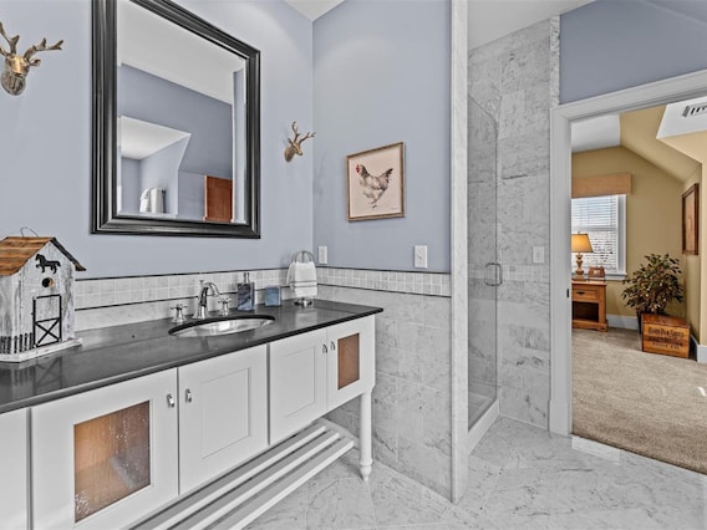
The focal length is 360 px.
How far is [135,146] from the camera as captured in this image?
1.58 meters

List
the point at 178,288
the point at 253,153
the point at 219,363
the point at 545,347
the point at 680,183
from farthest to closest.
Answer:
the point at 680,183
the point at 545,347
the point at 253,153
the point at 178,288
the point at 219,363

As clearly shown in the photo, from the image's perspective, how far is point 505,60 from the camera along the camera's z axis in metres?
2.69

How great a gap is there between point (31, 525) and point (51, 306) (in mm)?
618

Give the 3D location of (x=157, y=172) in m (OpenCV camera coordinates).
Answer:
(-0.91, -0.43, 1.66)

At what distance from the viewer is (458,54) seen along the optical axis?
178 cm

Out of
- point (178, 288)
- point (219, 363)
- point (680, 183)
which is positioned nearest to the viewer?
point (219, 363)

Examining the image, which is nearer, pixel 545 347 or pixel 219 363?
pixel 219 363

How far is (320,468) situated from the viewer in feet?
5.71

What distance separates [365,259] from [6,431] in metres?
1.66

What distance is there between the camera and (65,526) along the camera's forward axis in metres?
0.88

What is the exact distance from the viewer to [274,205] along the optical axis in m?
2.19

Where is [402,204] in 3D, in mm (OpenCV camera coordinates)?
(267, -330, 1986)

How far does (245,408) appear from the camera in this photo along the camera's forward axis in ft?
4.28

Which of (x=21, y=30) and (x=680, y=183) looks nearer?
(x=21, y=30)

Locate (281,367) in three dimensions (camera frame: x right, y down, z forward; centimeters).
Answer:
(-29, 41, 144)

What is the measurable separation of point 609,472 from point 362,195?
2.07 meters

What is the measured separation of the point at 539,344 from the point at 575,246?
3.65 metres

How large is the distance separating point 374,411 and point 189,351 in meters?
1.30

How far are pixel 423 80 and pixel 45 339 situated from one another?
6.41ft

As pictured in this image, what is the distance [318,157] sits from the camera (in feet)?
7.86

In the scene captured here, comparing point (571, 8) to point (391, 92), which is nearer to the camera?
point (391, 92)

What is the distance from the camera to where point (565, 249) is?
8.06 feet
